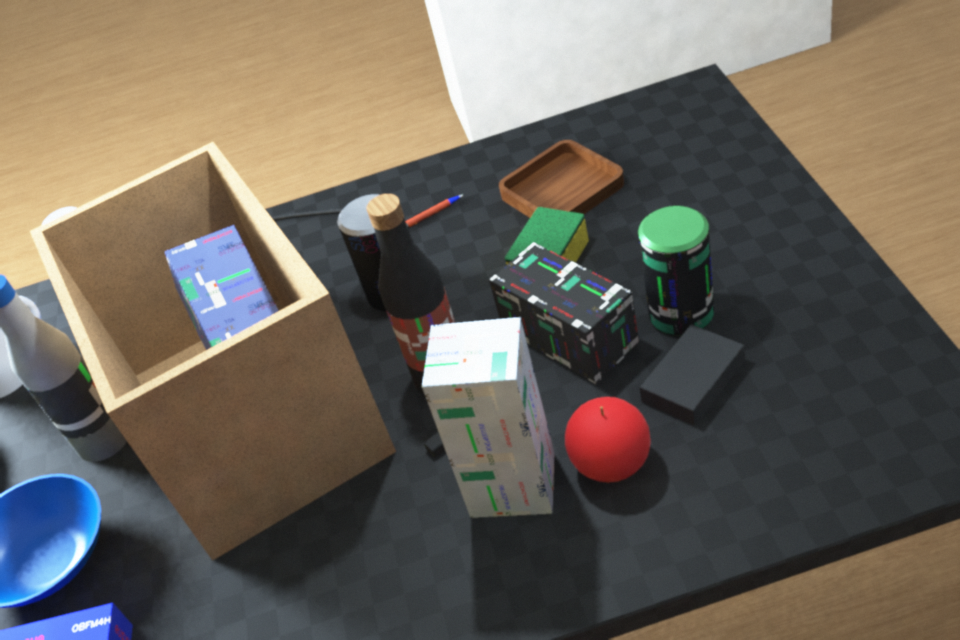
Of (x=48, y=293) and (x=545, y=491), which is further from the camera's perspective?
(x=48, y=293)

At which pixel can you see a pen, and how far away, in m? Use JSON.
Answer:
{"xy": [431, 211], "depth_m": 1.272}

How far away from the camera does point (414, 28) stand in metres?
2.975

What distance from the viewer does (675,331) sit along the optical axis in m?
1.050

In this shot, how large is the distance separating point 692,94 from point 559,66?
107.2 centimetres

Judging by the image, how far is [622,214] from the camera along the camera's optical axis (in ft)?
3.960

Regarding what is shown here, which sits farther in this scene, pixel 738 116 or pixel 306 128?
pixel 306 128

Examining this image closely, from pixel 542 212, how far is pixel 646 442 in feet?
1.150

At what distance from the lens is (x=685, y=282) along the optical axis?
3.284 feet

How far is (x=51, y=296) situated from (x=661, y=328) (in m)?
0.772

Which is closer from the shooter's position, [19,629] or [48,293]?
[19,629]

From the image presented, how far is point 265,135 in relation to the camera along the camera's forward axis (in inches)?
107.83

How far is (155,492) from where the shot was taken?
1055 mm

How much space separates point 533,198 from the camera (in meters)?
1.256

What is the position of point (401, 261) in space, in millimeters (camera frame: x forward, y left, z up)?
(954, 72, 53)

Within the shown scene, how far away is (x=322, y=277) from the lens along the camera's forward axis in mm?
1237

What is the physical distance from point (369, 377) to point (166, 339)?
0.247 m

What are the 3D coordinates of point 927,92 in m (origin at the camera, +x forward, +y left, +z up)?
(2.309, -0.989, 0.503)
